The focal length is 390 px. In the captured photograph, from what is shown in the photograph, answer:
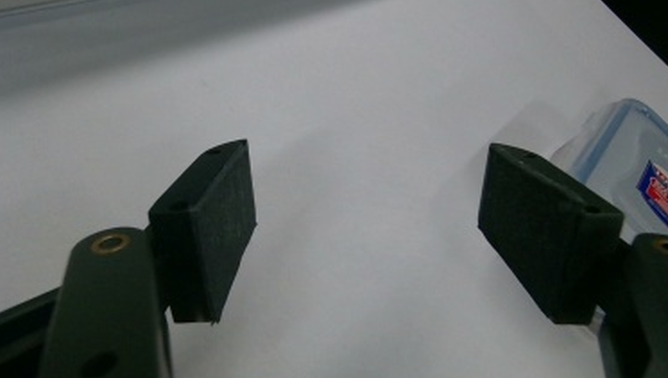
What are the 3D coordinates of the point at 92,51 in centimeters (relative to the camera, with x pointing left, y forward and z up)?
(10.0, 16.1, 5.7)

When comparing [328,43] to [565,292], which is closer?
[565,292]

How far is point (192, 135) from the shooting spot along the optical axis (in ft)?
0.530

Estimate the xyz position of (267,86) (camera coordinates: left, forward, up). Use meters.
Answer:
(0.032, 0.188, 0.050)

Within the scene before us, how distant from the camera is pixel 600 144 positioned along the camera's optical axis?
0.608ft

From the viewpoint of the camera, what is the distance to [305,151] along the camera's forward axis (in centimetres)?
17.9

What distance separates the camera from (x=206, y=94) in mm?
173

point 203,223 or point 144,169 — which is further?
point 144,169

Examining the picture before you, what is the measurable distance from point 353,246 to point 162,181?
0.264ft

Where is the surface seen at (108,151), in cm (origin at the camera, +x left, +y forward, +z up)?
(8.4, 14.5, 1.4)

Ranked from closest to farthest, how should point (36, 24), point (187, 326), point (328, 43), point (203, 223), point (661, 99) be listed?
point (203, 223)
point (187, 326)
point (36, 24)
point (328, 43)
point (661, 99)

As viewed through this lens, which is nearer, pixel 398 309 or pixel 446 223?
pixel 398 309

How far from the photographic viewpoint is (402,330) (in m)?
0.158

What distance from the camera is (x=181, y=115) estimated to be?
164 millimetres

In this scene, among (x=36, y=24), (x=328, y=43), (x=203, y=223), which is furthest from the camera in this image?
(x=328, y=43)

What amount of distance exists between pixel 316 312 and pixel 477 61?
210 millimetres

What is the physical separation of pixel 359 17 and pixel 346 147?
0.101m

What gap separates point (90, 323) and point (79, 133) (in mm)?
114

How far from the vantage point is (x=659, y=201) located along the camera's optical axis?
0.180 m

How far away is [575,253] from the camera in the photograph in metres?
0.075

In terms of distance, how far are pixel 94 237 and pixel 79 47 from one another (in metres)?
0.124

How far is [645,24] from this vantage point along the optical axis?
0.455 m

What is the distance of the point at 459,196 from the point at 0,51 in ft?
0.680
